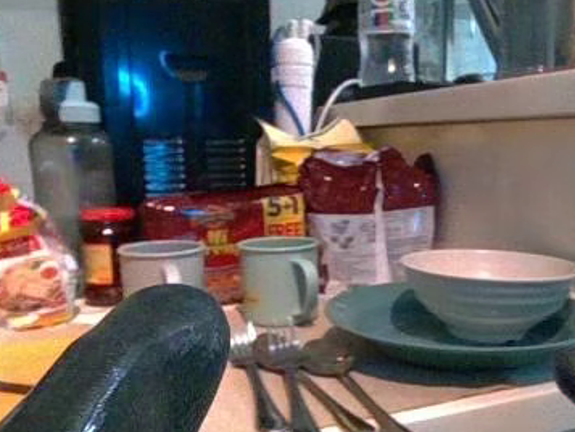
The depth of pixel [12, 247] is 693 mm.
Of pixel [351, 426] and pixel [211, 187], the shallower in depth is pixel [351, 426].
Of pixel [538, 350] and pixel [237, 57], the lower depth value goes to pixel [538, 350].
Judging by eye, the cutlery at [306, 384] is 482 mm from the camera.
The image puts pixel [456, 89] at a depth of 738 mm.
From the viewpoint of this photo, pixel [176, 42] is 938 mm away.
